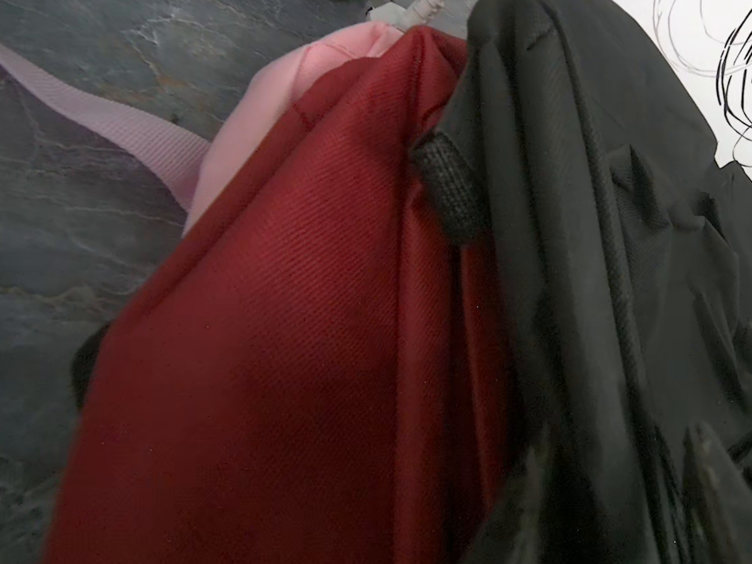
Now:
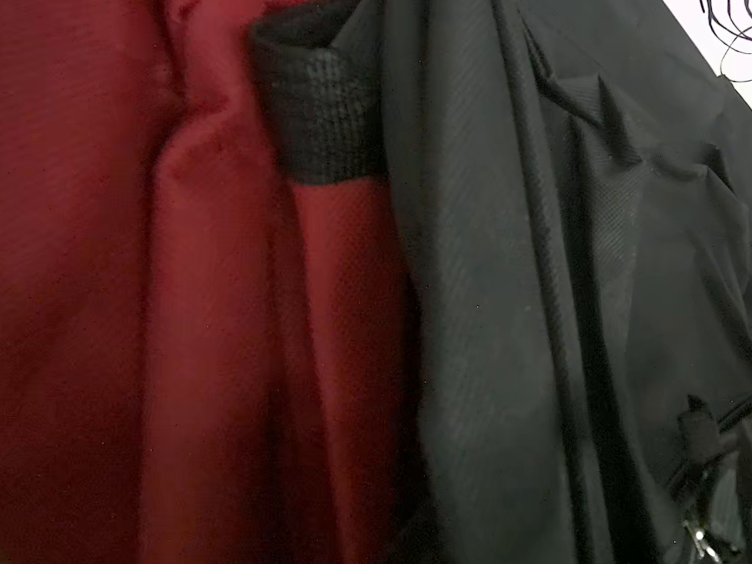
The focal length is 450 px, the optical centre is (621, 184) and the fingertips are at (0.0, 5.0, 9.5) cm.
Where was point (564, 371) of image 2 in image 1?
[635, 381]
